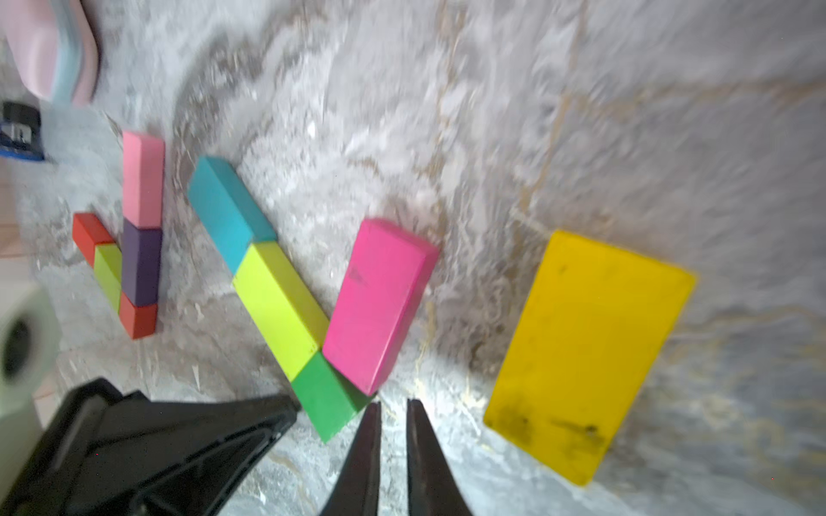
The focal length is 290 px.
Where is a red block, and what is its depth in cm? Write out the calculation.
Position in the image: (90, 233)
Edge pixels: (77, 245), (103, 225)
Size in the image = sqrt((103 - 77)^2 + (245 - 225)^2) = 33 px
Real size: about 3.3 cm
Distance = focal length * real size / size in the image = 290 * 3.3 / 33 = 29.0 cm
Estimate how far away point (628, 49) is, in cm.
7.7
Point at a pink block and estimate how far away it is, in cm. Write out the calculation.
Position in the image: (142, 147)
Edge pixels: (124, 180), (163, 180)
Size in the image = 163 - 124 = 39 px
Real size: about 2.7 cm
Distance = focal length * real size / size in the image = 290 * 2.7 / 39 = 20.1 cm
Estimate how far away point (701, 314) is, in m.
0.075
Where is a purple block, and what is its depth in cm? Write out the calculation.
Position in the image: (139, 241)
Edge pixels: (137, 306), (142, 229)
Size in the image = sqrt((142 - 137)^2 + (306 - 229)^2) = 77 px
Real size: about 6.1 cm
Distance = focal length * real size / size in the image = 290 * 6.1 / 77 = 23.0 cm
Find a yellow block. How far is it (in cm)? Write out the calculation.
Position in the image: (606, 299)
Edge pixels: (527, 452), (627, 251)
Size in the image = sqrt((627 - 527)^2 + (452 - 251)^2) = 225 px
Real size: about 6.0 cm
Distance = focal length * real size / size in the image = 290 * 6.0 / 225 = 7.7 cm
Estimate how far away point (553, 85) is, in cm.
8.6
